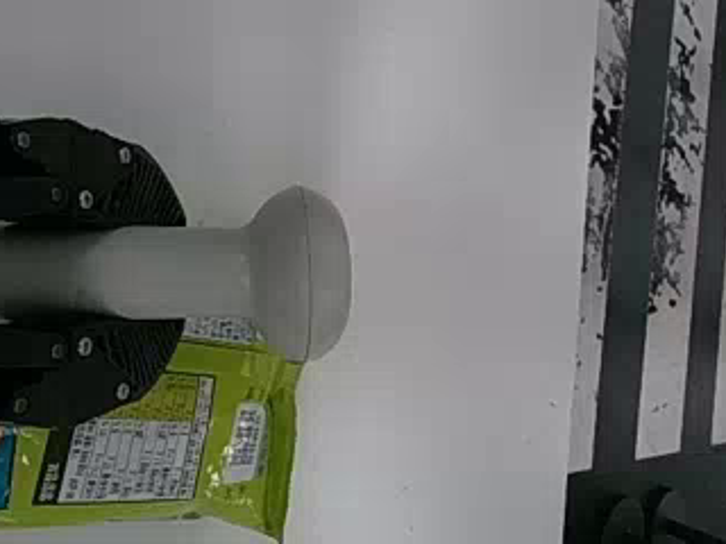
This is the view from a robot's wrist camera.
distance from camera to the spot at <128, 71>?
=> About 26 cm.
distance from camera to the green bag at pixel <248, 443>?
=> About 24 cm.
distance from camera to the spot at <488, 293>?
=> About 43 cm.
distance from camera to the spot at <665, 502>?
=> About 225 cm.
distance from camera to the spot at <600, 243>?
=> About 190 cm.
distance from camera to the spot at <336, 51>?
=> About 33 cm.
